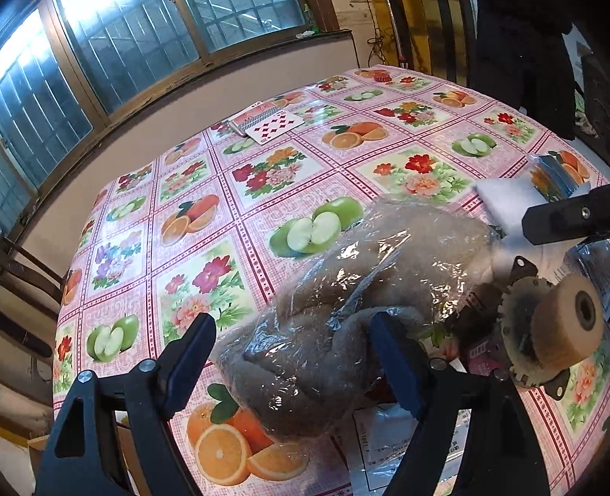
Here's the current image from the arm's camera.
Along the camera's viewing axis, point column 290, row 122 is 36cm out.
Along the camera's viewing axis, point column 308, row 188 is 25cm out.
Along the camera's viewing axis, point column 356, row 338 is 10cm out.
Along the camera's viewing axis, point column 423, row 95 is 37cm out.
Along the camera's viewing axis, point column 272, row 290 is 18cm out.
